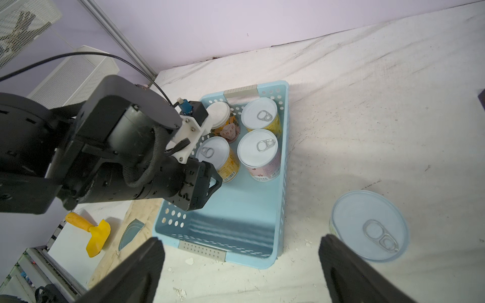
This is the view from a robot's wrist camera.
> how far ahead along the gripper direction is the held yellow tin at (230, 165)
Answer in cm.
22.9
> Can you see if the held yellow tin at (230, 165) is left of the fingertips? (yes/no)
yes
